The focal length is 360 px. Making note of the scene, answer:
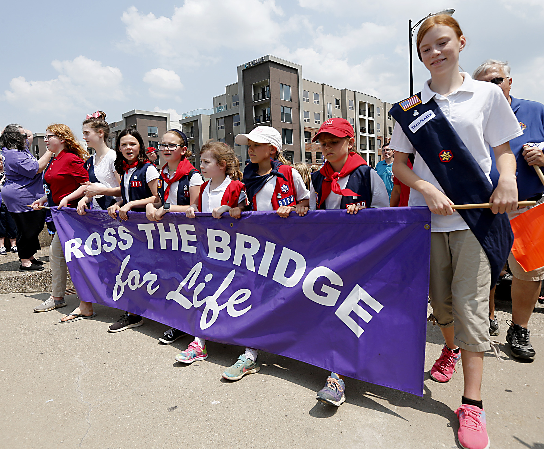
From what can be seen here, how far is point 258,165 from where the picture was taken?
3291 millimetres

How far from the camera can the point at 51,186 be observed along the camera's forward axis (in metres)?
4.48

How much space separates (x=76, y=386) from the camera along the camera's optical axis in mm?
2643

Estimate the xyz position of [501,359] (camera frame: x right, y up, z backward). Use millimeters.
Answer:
(1778, -1044, -2764)

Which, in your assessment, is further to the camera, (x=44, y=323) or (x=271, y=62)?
(x=271, y=62)

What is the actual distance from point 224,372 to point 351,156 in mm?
1901

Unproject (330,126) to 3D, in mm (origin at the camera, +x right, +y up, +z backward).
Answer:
(443, 741, -2709)

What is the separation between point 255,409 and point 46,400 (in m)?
1.48

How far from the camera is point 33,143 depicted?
72812 millimetres

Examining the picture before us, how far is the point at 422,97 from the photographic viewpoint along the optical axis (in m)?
2.19

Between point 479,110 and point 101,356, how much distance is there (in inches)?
134

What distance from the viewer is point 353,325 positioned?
93.1 inches

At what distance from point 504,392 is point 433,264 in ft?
3.21

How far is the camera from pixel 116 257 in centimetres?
398

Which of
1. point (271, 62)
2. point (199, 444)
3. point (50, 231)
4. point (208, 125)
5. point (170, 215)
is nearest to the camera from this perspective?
point (199, 444)

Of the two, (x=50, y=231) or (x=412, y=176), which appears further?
(x=50, y=231)

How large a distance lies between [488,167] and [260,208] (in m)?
1.75

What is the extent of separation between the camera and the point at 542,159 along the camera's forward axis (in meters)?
2.73

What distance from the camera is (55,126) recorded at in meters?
4.39

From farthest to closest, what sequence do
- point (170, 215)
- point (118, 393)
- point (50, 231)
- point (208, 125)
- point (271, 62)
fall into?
point (208, 125), point (271, 62), point (50, 231), point (170, 215), point (118, 393)

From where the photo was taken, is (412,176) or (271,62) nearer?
(412,176)

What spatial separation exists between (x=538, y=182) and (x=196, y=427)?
10.2 feet

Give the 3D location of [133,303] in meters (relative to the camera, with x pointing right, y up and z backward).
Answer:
(-1.46, -0.83, -3.76)
